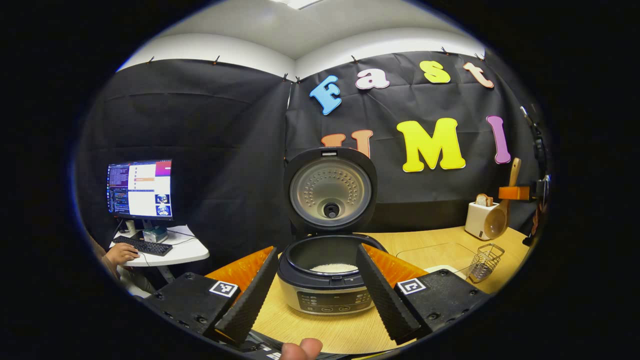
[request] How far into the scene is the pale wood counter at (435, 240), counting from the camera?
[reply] It's 48.8 centimeters away.
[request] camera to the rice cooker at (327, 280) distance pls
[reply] Its depth is about 19.7 centimeters.
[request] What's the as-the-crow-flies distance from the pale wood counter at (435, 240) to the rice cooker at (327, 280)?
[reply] I get 56.6 centimeters.
